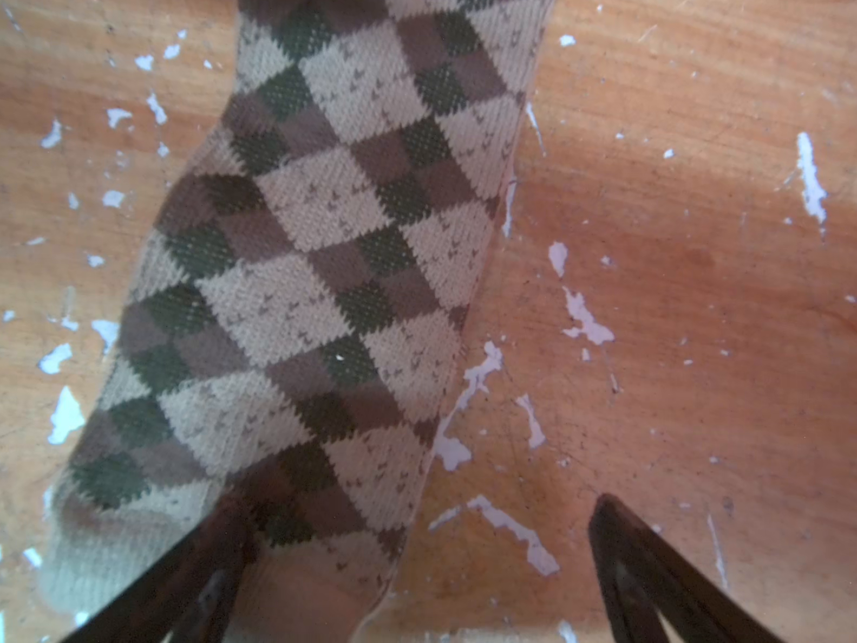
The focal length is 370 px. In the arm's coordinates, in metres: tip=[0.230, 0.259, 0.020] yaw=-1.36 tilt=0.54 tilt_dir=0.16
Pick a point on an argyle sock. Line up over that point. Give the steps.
Argyle sock: pixel (318, 262)
Where the gripper would land: (416, 500)
Gap right in the picture ≈ -0.027 m
Gap up in the picture ≈ 0.063 m
Picture right, in the arm's axes = (cos(yaw), sin(yaw)) = (cos(-1.36), sin(-1.36)) = (0.209, -0.978)
Picture up, in the arm's axes = (-sin(yaw), cos(yaw)) = (0.978, 0.209)
Move = gap right × picture right + gap up × picture up = -0.027 × (0.209, -0.978) + 0.063 × (0.978, 0.209) = (0.056, 0.040) m
Target = tip + move = (0.230, 0.259) + (0.056, 0.040) = (0.286, 0.299) m
Length of the move = √(0.056² + 0.040²) = 0.069 m
Lined up before the move (within 0.02 m)? 0.069 ≥ 0.02, so no
